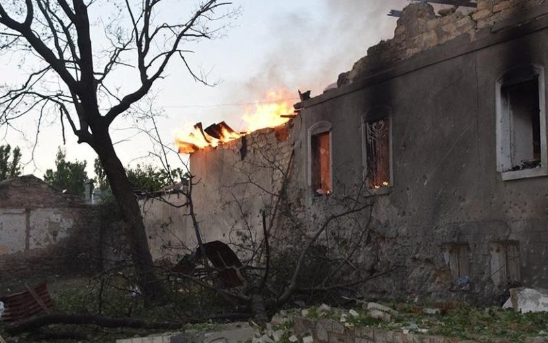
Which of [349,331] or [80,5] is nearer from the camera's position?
[349,331]

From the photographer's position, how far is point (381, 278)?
12227mm

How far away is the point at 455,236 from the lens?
10681 mm

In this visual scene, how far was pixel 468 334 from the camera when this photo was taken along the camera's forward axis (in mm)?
6099

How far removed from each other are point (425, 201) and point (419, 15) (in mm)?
3157

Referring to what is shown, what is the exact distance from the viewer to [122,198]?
14.4 m

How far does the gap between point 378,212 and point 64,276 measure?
541 inches

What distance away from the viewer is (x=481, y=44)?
10.4 m

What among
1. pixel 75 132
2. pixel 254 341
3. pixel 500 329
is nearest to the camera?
pixel 500 329

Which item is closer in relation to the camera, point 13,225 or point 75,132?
point 75,132

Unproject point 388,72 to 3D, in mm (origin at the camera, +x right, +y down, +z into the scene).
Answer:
(2018, -1739, 12303)

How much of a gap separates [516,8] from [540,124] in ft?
5.87

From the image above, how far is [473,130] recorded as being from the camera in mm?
10518

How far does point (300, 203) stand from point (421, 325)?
807 cm

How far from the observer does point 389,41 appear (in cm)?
1251

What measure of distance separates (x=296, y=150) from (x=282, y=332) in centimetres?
769

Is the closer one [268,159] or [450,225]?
[450,225]

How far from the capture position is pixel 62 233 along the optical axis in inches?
923

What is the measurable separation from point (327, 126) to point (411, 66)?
2.72m

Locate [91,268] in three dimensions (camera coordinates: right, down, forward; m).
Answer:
(-6.29, 3.33, 23.93)

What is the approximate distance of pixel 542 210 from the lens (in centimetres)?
939

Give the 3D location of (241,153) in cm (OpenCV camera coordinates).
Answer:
(-79, -45, 1704)

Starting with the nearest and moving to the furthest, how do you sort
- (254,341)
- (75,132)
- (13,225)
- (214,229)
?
(254,341) < (75,132) < (214,229) < (13,225)
